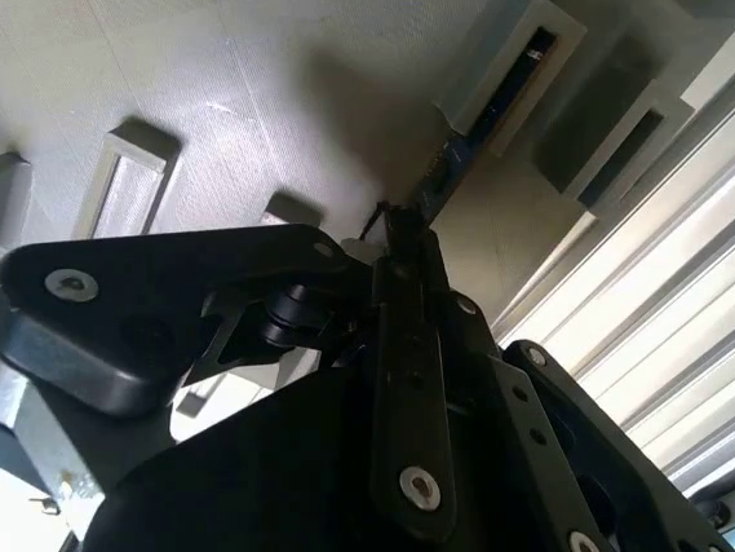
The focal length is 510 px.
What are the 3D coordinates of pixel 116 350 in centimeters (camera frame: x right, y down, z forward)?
(-3.3, 1.0, 6.8)

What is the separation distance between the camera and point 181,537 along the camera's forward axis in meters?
0.055

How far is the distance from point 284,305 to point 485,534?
57 mm

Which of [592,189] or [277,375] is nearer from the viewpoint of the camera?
[592,189]

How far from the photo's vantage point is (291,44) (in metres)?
0.135

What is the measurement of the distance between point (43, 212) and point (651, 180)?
7.61 inches

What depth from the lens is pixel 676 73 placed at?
0.139 meters

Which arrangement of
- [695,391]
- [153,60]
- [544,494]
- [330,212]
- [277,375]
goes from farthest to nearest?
[695,391], [277,375], [330,212], [153,60], [544,494]

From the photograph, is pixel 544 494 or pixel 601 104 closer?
pixel 544 494

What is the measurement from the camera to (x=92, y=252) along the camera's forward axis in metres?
0.080

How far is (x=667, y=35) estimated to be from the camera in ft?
0.437

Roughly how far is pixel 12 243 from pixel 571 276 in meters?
0.188

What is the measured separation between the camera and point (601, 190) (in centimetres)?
13.5

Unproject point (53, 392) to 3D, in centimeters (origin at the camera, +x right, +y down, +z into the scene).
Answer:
(-4.1, 1.5, 6.8)

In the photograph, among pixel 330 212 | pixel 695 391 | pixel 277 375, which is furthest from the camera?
pixel 695 391

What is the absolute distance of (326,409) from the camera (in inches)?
3.13

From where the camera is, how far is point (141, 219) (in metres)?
0.156

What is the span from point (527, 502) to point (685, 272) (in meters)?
0.148

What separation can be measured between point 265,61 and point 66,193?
2.94 inches

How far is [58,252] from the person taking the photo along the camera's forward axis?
7.7 cm

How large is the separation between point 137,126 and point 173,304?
88mm

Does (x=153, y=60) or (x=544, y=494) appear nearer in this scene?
(x=544, y=494)

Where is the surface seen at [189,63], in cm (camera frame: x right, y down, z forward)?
(-4.8, -5.8, 13.8)
